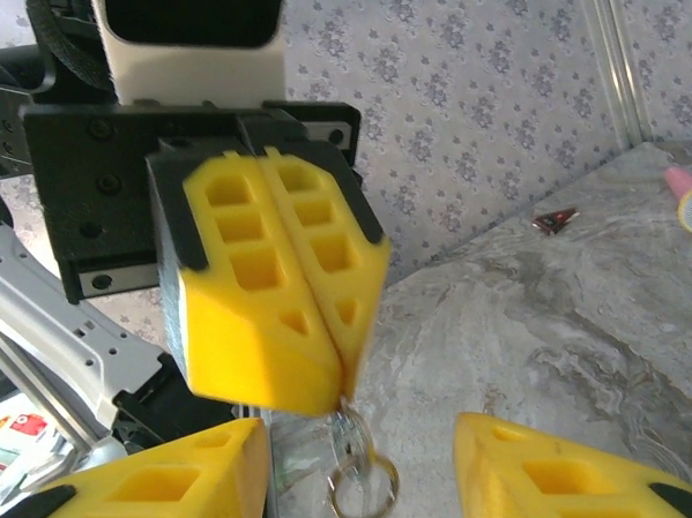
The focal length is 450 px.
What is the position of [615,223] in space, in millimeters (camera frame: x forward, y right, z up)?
(545, 332, 44)

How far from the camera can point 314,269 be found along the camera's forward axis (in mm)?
82

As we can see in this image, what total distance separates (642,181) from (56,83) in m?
0.671

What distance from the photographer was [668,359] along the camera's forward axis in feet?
1.105

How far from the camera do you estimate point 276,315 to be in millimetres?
76

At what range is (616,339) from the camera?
38.0 cm

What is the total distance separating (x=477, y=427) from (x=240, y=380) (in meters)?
0.044

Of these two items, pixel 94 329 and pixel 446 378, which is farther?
pixel 446 378

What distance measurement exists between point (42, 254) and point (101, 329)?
10.50 inches

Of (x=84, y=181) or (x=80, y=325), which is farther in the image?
(x=80, y=325)

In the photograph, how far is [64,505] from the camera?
0.061m

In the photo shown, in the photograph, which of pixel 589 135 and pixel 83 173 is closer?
pixel 83 173

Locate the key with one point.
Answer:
[352,437]

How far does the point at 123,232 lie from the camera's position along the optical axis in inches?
4.49

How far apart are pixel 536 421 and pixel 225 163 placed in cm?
33.9

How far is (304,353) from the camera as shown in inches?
2.92

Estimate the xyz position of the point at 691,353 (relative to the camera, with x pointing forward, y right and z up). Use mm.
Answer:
(331, 262, -72)

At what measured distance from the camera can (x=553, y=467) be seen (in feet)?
0.231
